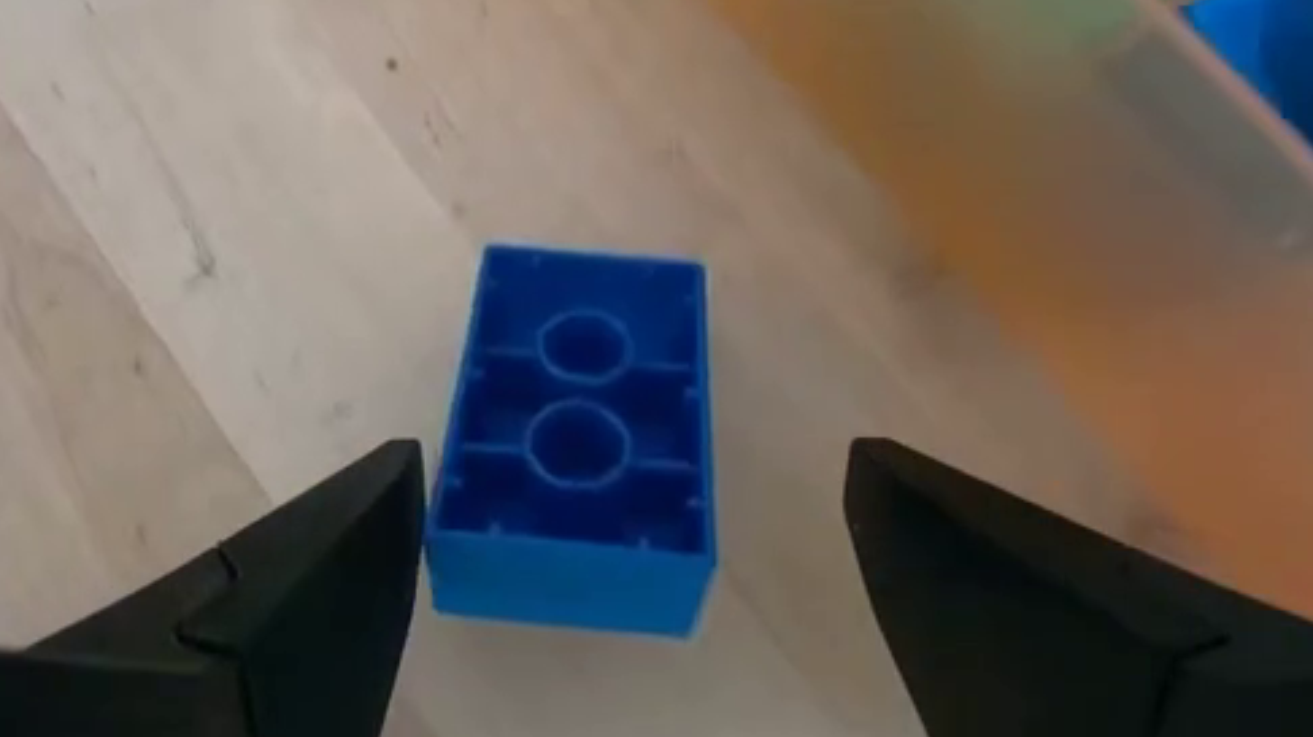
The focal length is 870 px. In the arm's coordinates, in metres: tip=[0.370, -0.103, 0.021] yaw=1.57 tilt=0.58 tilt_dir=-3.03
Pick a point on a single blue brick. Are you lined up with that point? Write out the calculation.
Single blue brick: pixel (574, 441)
Where the gripper would land: (634, 470)
Offset right in the image ≈ -0.007 m
Offset up in the image ≈ 0.003 m
Image right, in the arm's axes = (cos(yaw), sin(yaw)) = (cos(1.57), sin(1.57)) = (0.001, 1.000)
Image up, in the arm's axes = (-sin(yaw), cos(yaw)) = (-1.000, 0.001)
Move = offset right × image right + offset up × image up = -0.007 × (0.001, 1.000) + 0.003 × (-1.000, 0.001) = (-0.003, -0.007) m
New position = tip + move = (0.370, -0.103) + (-0.003, -0.007) = (0.367, -0.110) m
Length of the move = √((-0.003)² + (-0.007)²) = 0.008 m
Lined up (within 0.02 m)? 0.008 < 0.02, so yes
